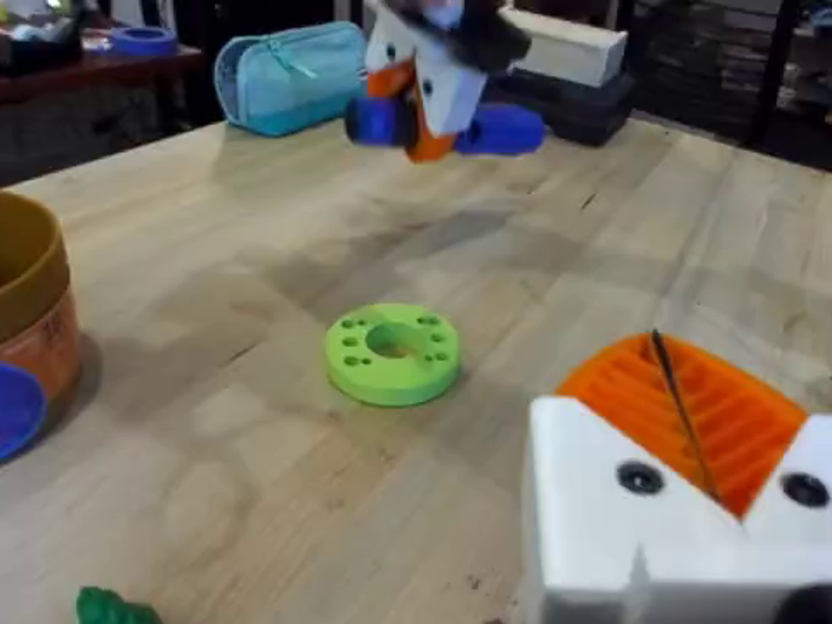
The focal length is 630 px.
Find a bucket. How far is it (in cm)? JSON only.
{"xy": [14, 326], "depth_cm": 29.7}
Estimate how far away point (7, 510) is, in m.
0.310
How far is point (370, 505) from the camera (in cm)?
34.0
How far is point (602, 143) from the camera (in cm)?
85.6
